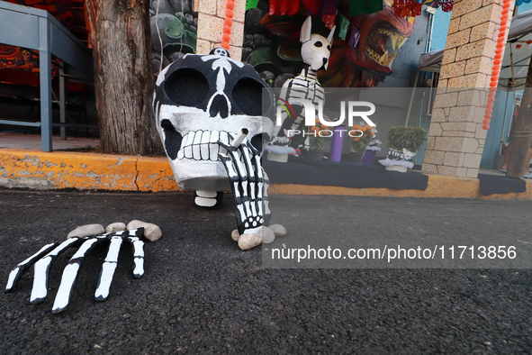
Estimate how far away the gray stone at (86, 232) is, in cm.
124.1
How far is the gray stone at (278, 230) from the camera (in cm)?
151.0
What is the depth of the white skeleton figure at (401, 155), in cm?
331.1
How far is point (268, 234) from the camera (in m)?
1.38
